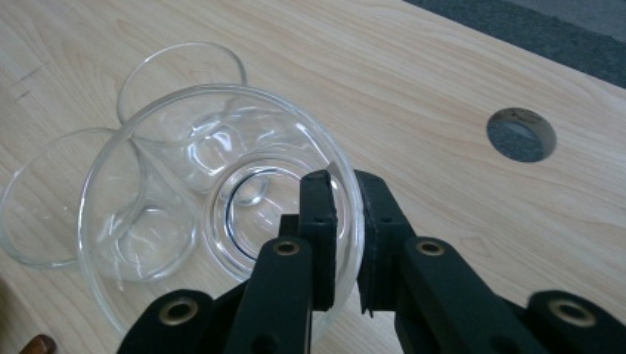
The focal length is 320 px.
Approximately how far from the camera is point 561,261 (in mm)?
202

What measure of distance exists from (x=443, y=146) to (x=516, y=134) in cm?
5.8

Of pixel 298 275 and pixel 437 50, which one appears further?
pixel 437 50

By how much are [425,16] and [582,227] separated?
22.1cm

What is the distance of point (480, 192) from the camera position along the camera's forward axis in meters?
0.23

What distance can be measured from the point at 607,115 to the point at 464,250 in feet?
0.53

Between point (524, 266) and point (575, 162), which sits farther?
point (575, 162)

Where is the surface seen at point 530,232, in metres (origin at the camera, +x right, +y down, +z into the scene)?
(0.145, 0.037, 0.211)

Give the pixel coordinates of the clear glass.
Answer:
(183, 221)

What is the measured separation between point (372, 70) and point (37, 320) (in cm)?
31.0

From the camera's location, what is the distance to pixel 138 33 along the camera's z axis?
0.33m

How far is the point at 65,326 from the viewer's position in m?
0.21

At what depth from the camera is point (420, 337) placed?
0.214 feet

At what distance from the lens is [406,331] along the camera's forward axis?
0.229 feet

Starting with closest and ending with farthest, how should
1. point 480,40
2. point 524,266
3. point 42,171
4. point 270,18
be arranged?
1. point 524,266
2. point 42,171
3. point 480,40
4. point 270,18

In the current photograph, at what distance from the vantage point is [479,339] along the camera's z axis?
0.05m

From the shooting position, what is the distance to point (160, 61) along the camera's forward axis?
30.7 centimetres

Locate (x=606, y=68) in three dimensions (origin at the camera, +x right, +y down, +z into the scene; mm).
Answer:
(908, -334, 984)
